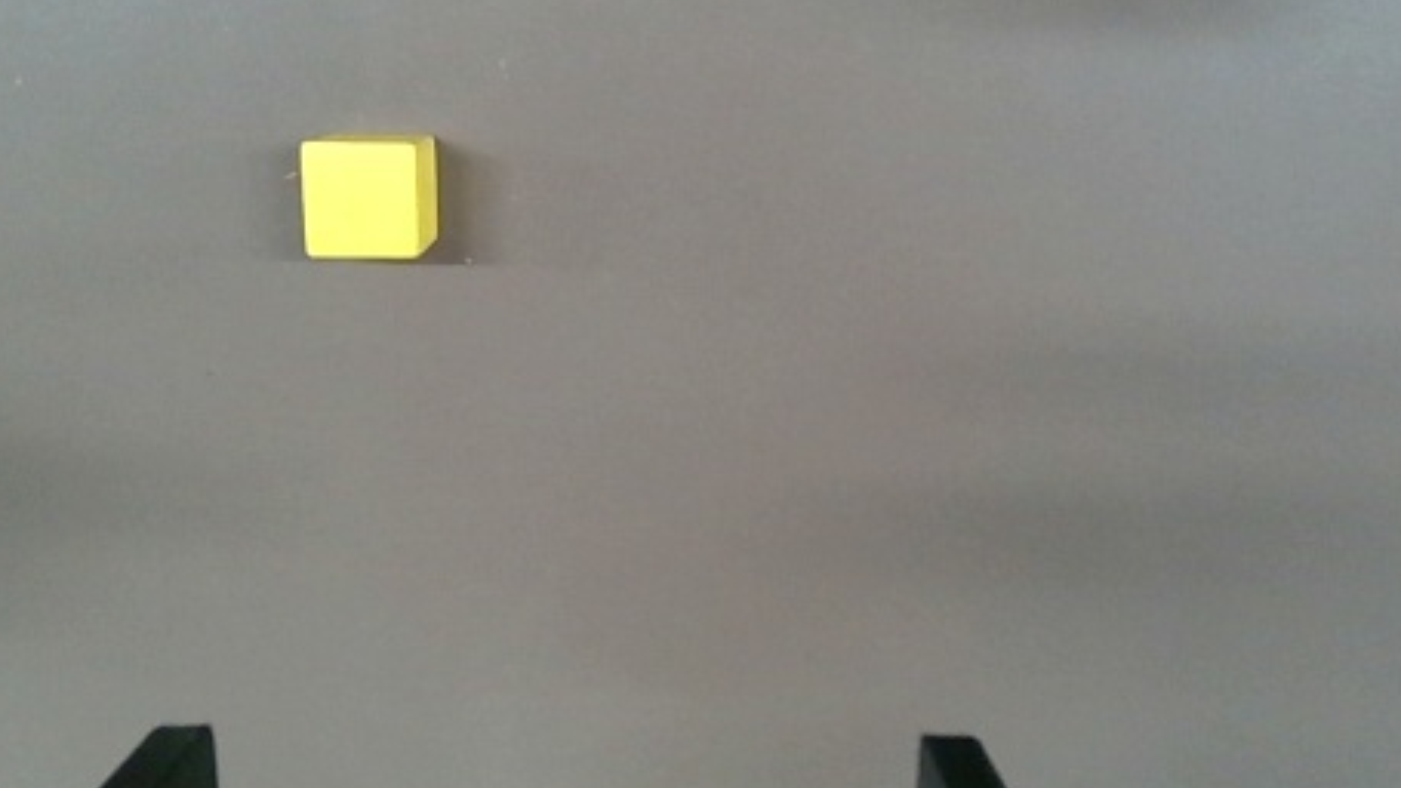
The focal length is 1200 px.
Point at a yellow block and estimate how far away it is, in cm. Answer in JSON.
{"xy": [364, 186], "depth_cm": 50.5}
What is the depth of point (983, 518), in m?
0.596
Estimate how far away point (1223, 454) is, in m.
0.587
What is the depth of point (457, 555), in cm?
60.1
